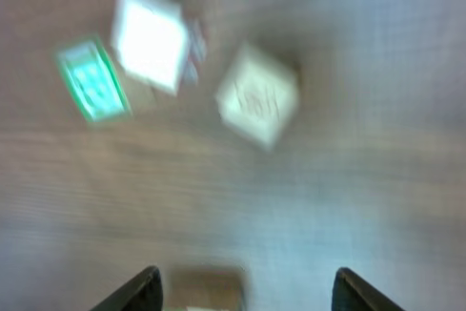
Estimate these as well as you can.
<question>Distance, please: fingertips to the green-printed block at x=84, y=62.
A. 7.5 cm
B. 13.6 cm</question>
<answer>B. 13.6 cm</answer>
